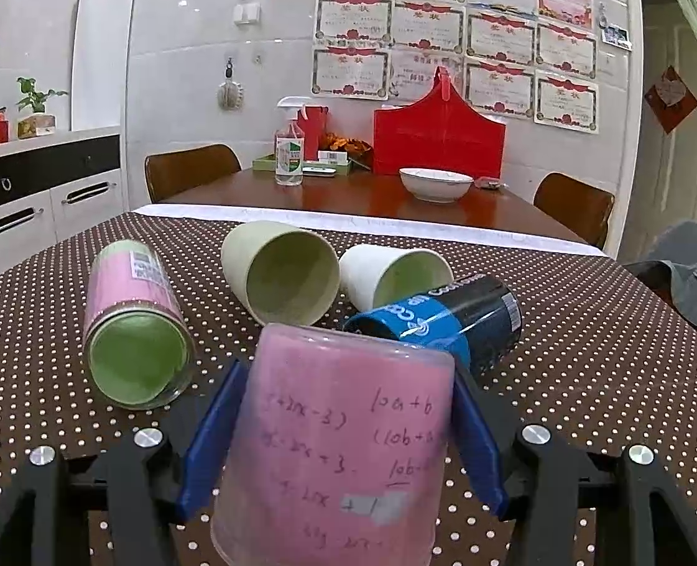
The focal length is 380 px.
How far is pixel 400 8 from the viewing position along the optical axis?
3.664 ft

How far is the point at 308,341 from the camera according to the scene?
9.7 centimetres

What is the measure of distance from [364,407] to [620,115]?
167.7 centimetres

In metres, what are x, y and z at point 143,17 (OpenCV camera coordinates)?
(-0.883, -1.134, 1.178)

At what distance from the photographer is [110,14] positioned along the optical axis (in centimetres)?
114.6

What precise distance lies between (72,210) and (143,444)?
1529 millimetres

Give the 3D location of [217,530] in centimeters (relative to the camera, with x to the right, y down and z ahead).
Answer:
(-3.9, 7.5, 9.3)

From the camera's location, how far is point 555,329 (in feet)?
1.056

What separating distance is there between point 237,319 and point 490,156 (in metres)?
1.068

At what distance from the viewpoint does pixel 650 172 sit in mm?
1786

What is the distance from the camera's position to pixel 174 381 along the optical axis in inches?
8.39

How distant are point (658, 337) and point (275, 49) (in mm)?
1438

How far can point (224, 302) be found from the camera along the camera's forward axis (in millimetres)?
341

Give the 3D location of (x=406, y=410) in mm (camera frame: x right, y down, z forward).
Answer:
(15, 32, 92)

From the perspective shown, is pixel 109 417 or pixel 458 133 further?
pixel 458 133

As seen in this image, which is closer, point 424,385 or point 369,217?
point 424,385

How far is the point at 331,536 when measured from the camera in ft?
0.260

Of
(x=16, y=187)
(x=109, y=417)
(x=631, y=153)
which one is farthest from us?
(x=631, y=153)

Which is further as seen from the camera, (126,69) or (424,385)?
(126,69)

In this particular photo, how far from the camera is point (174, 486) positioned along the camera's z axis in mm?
64

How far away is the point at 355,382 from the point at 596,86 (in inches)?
63.85

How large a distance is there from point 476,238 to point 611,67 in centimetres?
126.4

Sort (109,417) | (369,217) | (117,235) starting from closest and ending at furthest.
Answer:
(109,417) → (117,235) → (369,217)
